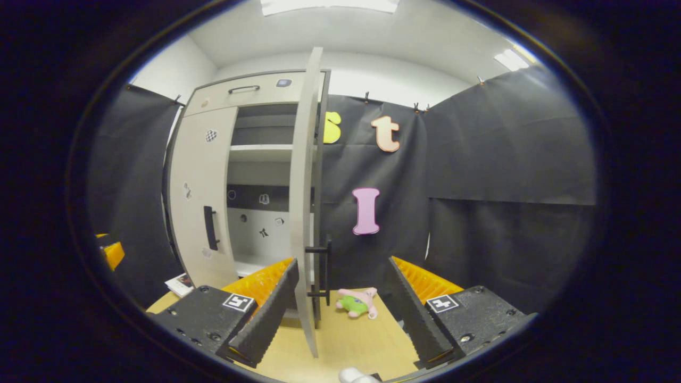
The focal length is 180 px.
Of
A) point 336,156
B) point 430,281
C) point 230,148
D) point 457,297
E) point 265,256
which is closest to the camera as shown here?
point 457,297

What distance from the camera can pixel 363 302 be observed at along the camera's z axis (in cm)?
67.0

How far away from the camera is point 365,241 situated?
1.030 metres

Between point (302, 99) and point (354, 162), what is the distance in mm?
840

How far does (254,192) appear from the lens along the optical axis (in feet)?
2.429

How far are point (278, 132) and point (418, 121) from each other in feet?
3.238

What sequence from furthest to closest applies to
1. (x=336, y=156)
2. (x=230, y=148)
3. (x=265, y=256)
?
(x=336, y=156), (x=265, y=256), (x=230, y=148)

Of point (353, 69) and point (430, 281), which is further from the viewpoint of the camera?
point (353, 69)

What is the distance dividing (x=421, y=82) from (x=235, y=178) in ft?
5.471

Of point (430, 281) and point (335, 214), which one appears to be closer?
point (430, 281)

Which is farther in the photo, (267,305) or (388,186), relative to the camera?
(388,186)

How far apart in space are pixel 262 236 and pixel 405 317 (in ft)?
2.711

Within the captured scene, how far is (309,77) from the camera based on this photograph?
170mm

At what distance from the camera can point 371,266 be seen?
3.423 ft

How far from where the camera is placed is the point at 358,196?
100.0cm

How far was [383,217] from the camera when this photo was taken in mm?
1041

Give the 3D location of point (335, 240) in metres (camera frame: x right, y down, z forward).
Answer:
(-0.036, 0.310, 1.002)

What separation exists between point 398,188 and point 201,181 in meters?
1.037

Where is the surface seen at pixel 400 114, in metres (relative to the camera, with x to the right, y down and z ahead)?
(0.425, -0.668, 1.052)

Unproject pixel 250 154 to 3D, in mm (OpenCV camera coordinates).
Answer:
(-298, -153, 488)

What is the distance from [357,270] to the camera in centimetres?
103.2

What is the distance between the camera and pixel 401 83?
106.4 cm

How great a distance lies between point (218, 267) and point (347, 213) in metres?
0.756
